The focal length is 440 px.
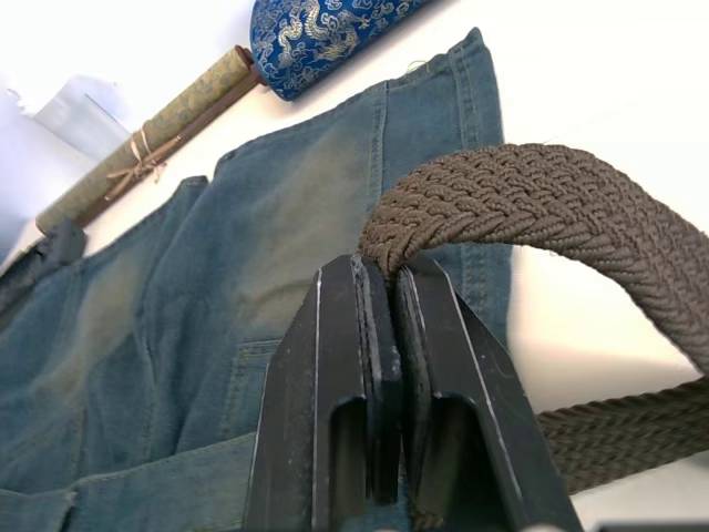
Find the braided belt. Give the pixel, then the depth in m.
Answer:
(532, 200), 0.077 m

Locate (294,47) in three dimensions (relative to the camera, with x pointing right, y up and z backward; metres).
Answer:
(-0.052, 0.188, -0.379)

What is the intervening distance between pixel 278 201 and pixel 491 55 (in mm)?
178

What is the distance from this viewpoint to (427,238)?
80mm

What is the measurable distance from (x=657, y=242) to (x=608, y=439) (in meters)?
0.068

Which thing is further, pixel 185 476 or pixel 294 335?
pixel 185 476

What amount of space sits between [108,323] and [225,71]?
315 mm

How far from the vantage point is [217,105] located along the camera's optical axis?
0.516 metres

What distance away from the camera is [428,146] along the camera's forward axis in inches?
10.50

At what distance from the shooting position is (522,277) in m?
0.180

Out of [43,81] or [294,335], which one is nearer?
[294,335]

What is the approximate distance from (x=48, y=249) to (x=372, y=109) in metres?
0.454

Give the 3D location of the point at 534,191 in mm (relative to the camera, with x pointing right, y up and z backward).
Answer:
(33, 12, -77)

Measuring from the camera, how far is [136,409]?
282 mm

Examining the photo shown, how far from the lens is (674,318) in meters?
0.074

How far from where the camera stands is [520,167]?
80mm

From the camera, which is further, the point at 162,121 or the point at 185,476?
the point at 162,121

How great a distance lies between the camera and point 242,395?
0.235 meters
